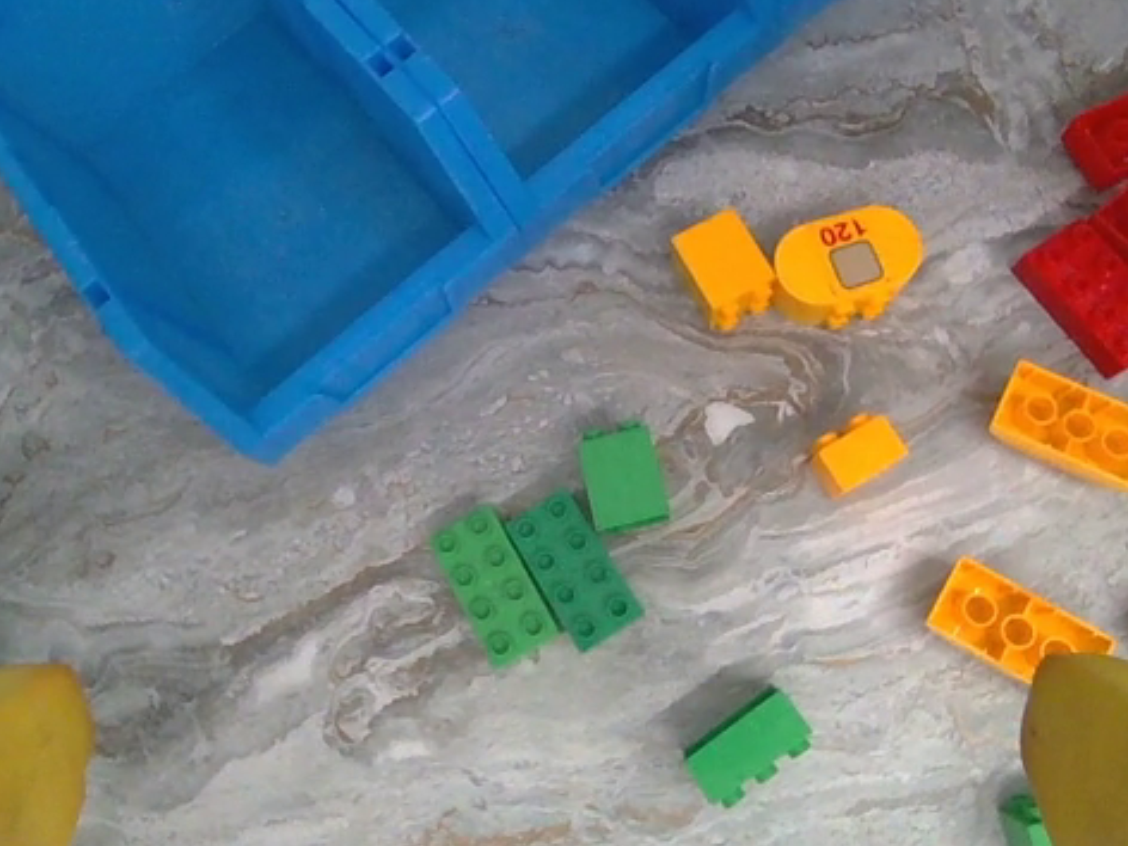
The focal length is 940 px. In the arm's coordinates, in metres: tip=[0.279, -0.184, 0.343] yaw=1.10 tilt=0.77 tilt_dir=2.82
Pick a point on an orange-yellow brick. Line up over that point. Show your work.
Orange-yellow brick: pixel (985, 610)
Spot straight below the gripper: (656, 680)
Offset right in the picture ~ 0.134 m
Offset up in the picture ~ 0.026 m
Picture right, in the arm's axes = (cos(yaw), sin(yaw)) = (cos(1.10), sin(1.10)) = (0.454, 0.891)
Picture up, in the arm's axes = (-sin(yaw), cos(yaw)) = (-0.891, 0.454)
Move = offset right * picture right + offset up * picture up = 0.134 * (0.454, 0.891) + 0.026 * (-0.891, 0.454) = (0.038, 0.131) m
New position = tip + move = (0.279, -0.184) + (0.038, 0.131) = (0.317, -0.053) m
Length of the move = sqrt(0.038**2 + 0.131**2) = 0.136 m
Lined up already (within 0.02 m)? 0.136 >= 0.02, so no
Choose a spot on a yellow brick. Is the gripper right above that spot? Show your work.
Yellow brick: pixel (847, 460)
Spot straight below the gripper: (656, 680)
Offset right in the picture ~ 0.082 m
Offset up in the picture ~ 0.086 m
Picture right, in the arm's axes = (cos(yaw), sin(yaw)) = (cos(1.10), sin(1.10)) = (0.454, 0.891)
Picture up, in the arm's axes = (-sin(yaw), cos(yaw)) = (-0.891, 0.454)
Move = offset right * picture right + offset up * picture up = 0.082 * (0.454, 0.891) + 0.086 * (-0.891, 0.454) = (-0.039, 0.112) m
New position = tip + move = (0.279, -0.184) + (-0.039, 0.112) = (0.240, -0.072) m
Length of the move = sqrt((-0.039)**2 + 0.112**2) = 0.119 m
Lined up (within 0.02 m)? 0.119 >= 0.02, so no
